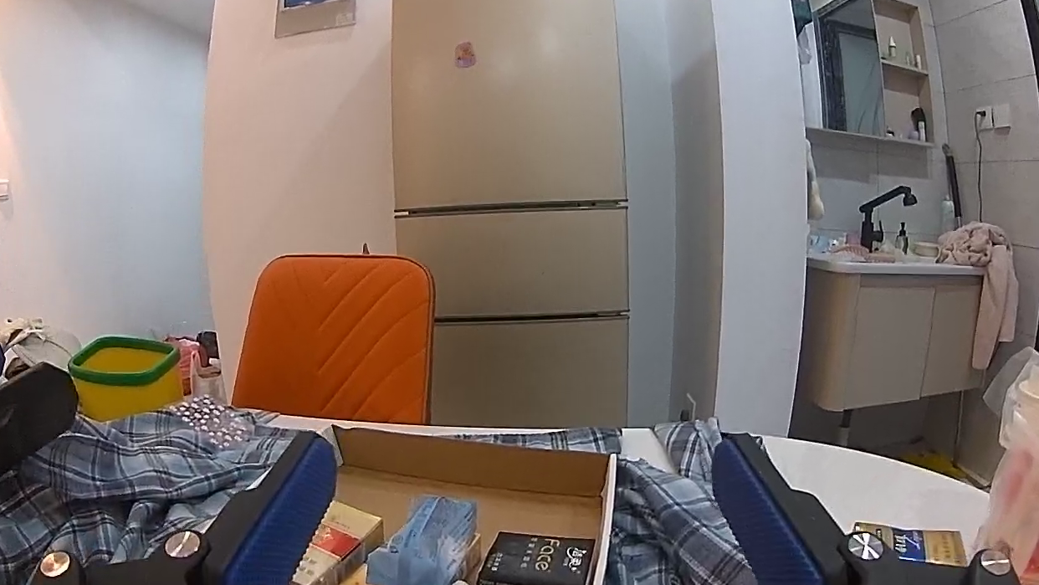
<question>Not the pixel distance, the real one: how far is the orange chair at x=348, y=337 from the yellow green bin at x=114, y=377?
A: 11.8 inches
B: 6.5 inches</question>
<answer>A</answer>
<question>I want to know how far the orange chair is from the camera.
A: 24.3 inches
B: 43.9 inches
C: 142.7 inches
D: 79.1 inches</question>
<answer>A</answer>
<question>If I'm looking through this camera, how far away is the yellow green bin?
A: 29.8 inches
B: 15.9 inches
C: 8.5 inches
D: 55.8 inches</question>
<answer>B</answer>
